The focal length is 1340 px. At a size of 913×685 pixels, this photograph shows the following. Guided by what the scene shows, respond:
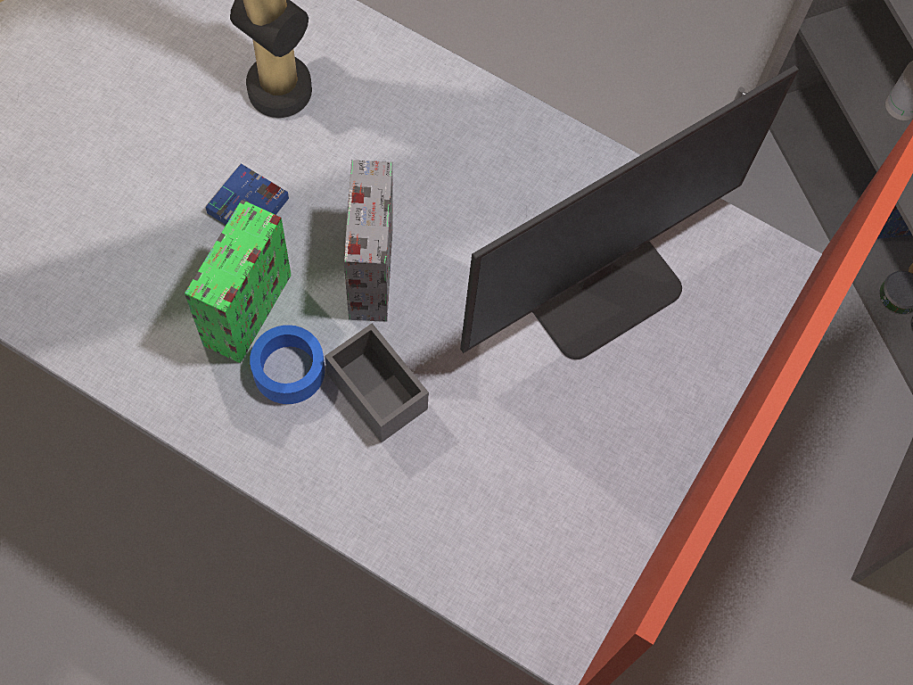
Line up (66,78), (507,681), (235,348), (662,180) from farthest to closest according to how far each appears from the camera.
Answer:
1. (507,681)
2. (66,78)
3. (235,348)
4. (662,180)

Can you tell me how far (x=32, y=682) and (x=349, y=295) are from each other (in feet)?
3.398

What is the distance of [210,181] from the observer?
6.854 ft

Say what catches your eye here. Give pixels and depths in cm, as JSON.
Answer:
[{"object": "bin", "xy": [376, 382], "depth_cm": 197.3}]

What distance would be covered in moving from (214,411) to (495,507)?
431mm

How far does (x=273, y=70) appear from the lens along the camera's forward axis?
2.048 metres

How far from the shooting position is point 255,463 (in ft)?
6.307

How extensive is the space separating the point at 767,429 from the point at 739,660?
1.221 m

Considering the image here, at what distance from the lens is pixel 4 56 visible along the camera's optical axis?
215.8 centimetres

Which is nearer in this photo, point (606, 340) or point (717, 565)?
point (606, 340)

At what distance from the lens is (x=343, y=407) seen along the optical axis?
196.0 cm

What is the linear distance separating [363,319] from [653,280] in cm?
44.8

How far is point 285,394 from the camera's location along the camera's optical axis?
1.919m

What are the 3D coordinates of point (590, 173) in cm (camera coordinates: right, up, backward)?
(21.3, 26.8, -212.3)

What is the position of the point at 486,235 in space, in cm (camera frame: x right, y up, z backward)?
(4.6, 16.7, -207.5)

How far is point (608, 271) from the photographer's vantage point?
2039mm

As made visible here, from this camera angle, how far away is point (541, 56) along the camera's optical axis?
296.0 cm

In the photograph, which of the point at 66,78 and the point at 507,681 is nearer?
the point at 66,78
